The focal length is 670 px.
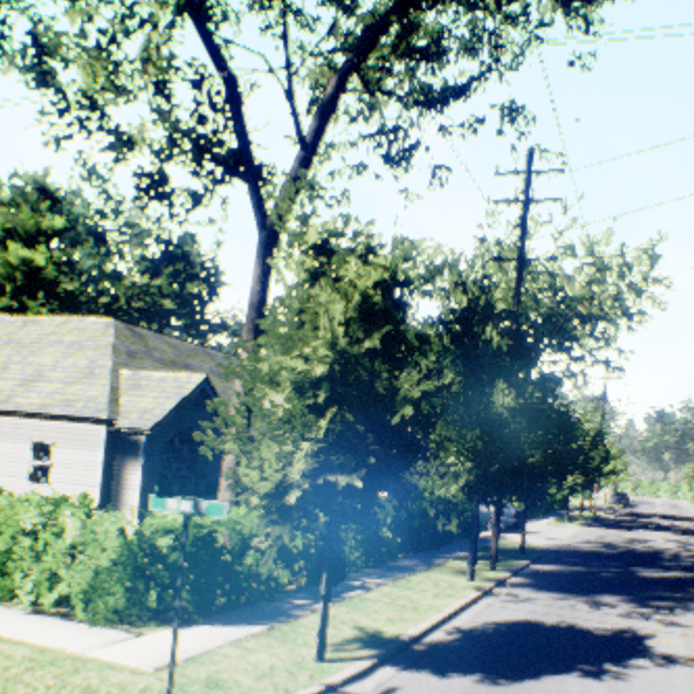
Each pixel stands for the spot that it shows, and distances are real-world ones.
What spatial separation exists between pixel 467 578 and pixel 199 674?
9.31 meters

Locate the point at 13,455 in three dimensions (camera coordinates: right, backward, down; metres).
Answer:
(-11.34, -24.46, 3.98)

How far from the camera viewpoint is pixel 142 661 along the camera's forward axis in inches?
335

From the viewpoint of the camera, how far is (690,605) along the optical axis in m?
15.0

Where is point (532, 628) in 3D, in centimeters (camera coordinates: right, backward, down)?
(356, -1179, 541)

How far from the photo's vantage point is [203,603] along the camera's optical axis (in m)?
10.7

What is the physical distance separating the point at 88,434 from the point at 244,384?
15878 mm

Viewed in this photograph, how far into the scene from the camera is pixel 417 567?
17.4 metres

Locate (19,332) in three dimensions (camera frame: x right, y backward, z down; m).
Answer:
(-13.72, -31.09, -0.27)

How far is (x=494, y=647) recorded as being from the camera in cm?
1038

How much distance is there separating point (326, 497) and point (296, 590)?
585 centimetres

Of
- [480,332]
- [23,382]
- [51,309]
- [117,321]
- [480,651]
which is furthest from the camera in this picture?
[51,309]

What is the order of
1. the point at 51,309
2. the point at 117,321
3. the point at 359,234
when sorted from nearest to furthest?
the point at 359,234, the point at 117,321, the point at 51,309

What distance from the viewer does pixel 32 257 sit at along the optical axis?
60201 mm

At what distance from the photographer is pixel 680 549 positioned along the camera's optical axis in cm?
2838

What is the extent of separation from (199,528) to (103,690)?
3.42m

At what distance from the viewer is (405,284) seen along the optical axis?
9.22 meters

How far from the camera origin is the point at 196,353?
34.0 m

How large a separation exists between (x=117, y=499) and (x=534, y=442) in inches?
570

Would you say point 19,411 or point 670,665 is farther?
point 19,411

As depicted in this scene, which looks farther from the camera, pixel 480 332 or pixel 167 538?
pixel 480 332

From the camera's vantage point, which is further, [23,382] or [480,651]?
[23,382]

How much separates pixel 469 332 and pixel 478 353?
28.8 inches
